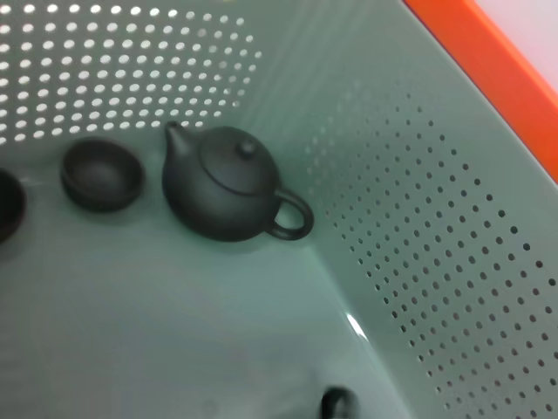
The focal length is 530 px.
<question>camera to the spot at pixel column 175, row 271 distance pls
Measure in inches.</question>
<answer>Roughly 13 inches.</answer>
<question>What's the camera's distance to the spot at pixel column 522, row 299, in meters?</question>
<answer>0.27 meters from the camera.</answer>
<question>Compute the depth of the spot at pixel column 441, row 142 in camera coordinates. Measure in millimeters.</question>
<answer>The spot at pixel column 441, row 142 sits about 287 millimeters away.</answer>
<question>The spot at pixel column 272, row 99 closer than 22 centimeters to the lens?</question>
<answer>no</answer>
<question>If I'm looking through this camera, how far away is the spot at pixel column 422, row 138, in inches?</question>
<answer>It's about 12 inches away.</answer>
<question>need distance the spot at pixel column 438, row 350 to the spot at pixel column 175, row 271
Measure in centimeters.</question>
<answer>Somewhere around 17 centimeters.</answer>
